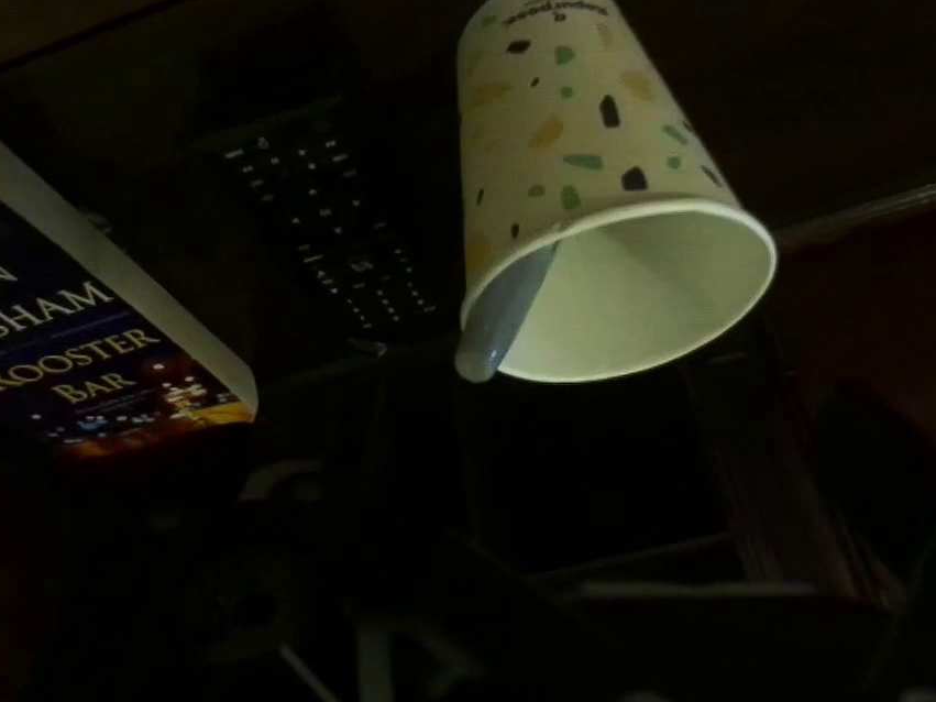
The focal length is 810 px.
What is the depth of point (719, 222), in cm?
22.3
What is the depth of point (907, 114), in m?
0.35
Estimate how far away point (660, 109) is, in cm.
22.7
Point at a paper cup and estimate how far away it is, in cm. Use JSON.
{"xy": [593, 177], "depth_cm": 20.4}
